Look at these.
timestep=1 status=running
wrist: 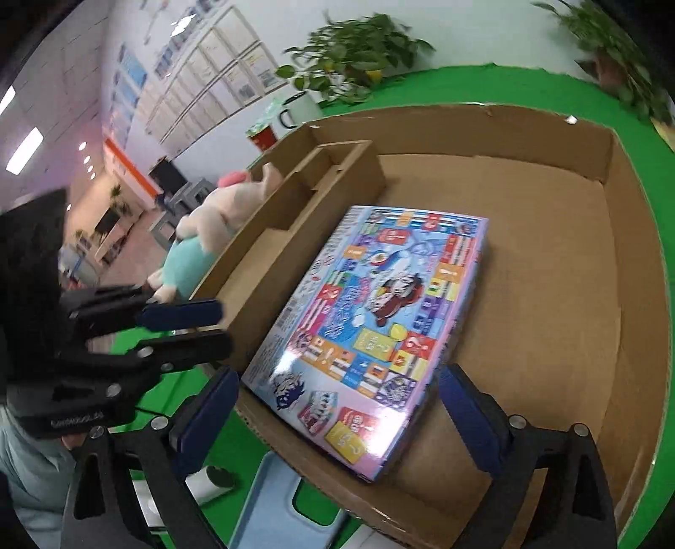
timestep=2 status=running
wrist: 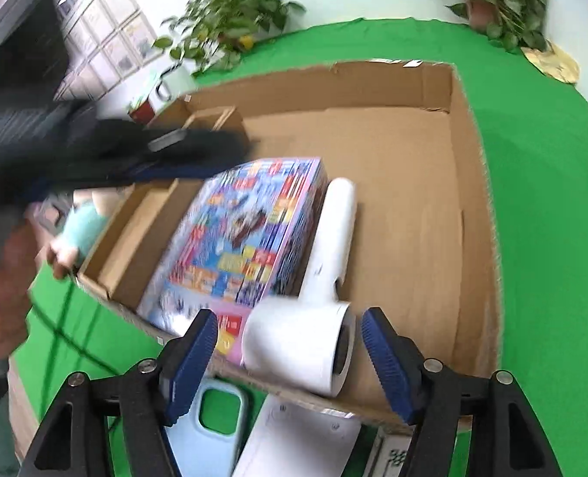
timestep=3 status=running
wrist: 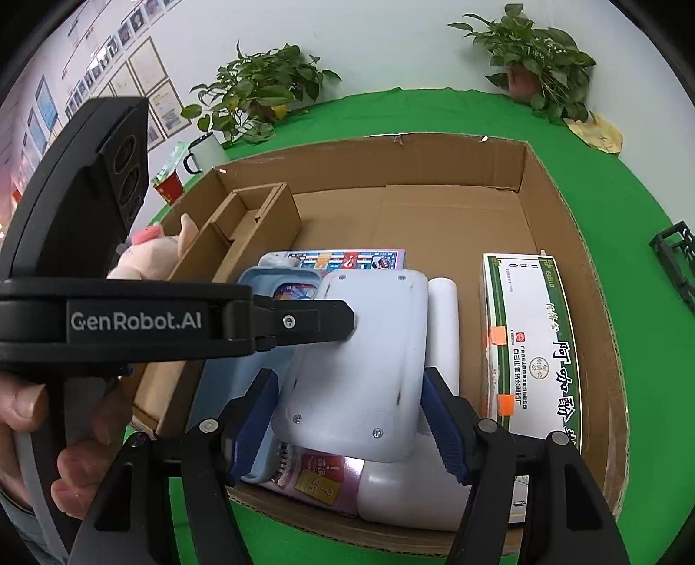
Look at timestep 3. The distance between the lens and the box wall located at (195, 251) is 23.0 centimetres.
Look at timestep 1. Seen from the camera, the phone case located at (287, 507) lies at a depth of 13.2 centimetres.
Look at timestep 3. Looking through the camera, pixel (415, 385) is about 10.7 centimetres away.
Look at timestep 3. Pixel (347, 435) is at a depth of 10.0 centimetres.
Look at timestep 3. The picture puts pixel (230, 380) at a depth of 16.1 centimetres.
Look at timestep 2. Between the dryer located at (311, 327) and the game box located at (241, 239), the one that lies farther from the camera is the game box.
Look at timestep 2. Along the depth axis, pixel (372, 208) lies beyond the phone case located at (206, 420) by 6.0 centimetres.
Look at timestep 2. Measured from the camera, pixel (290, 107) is 35.3 centimetres away.
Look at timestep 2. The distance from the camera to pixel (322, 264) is 16.5 centimetres.
